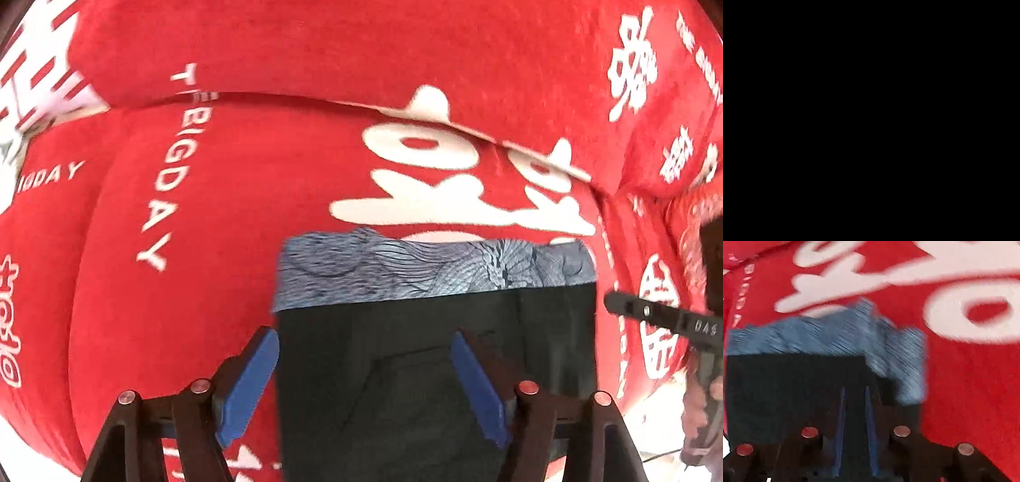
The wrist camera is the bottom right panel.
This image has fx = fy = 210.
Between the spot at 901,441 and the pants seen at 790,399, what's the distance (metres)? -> Approx. 0.133 metres
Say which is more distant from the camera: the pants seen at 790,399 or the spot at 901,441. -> The pants seen at 790,399
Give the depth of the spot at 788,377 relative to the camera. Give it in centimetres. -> Approx. 18.6 centimetres
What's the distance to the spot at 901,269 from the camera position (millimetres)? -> Approx. 207 millimetres
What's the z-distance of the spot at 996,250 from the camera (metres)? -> Approx. 0.160 metres
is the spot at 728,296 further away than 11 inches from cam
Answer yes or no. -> Yes
